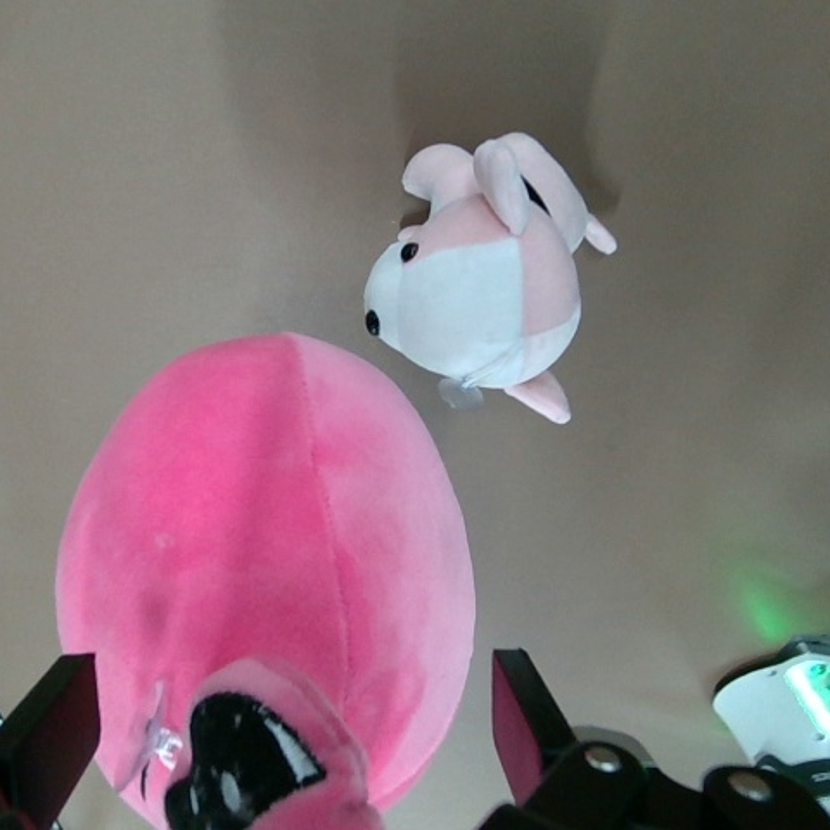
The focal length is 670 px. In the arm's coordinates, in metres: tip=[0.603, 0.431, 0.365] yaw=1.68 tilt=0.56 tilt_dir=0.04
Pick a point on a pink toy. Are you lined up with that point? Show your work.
Pink toy: pixel (268, 580)
Where the gripper would land: (338, 166)
Gap right in the picture ≈ -0.007 m
Gap up in the picture ≈ 0.015 m (measured in the arm's xy plane; from this camera angle, the point appears below the landing spot)
Picture right, in the arm's axes = (cos(yaw), sin(yaw)) = (cos(1.68), sin(1.68)) = (-0.109, 0.994)
Picture up, in the arm's axes = (-sin(yaw), cos(yaw)) = (-0.994, -0.109)
Move = gap right × picture right + gap up × picture up = -0.007 × (-0.109, 0.994) + 0.015 × (-0.994, -0.109) = (-0.014, -0.009) m
Goal = tip + move = (0.603, 0.431) + (-0.014, -0.009) = (0.589, 0.422) m
Length of the move = √((-0.014)² + (-0.009)²) = 0.017 m
Lined up (within 0.02 m)? 0.017 < 0.02, so yes
